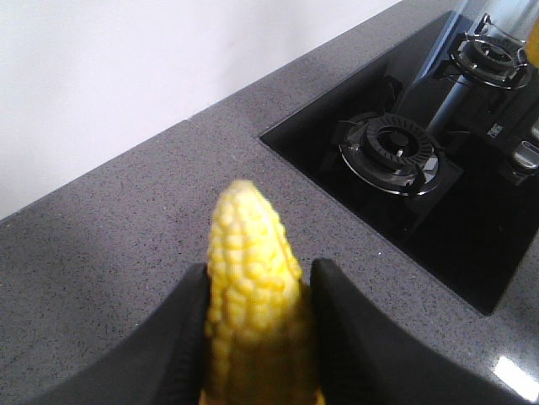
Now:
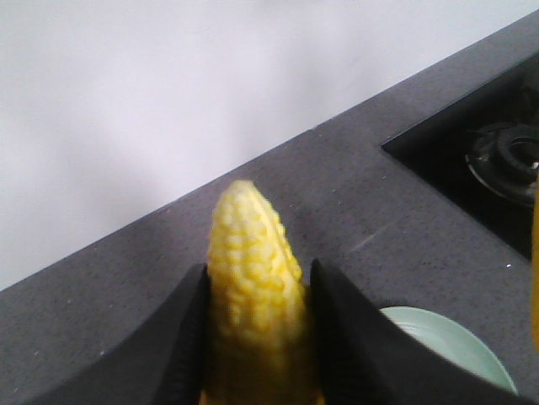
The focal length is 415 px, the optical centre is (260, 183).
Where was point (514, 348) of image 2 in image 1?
hidden
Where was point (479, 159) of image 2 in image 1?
[351, 148]
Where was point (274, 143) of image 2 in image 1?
[144, 136]
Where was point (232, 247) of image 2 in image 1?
moved
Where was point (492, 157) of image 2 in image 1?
[362, 146]
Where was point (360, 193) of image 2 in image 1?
hidden
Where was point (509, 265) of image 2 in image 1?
[379, 253]
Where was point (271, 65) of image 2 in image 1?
[131, 48]
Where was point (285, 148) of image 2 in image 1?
[156, 141]
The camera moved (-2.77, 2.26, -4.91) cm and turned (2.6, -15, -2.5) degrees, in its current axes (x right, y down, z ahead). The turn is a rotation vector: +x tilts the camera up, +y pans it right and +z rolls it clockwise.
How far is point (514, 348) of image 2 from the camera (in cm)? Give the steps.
In image 1: hidden, so can't triangulate
Depth by eye ≈ 49.2 cm
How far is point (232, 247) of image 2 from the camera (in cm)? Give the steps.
In image 1: it moved, so can't triangulate
Depth by eye ≈ 10.0 cm
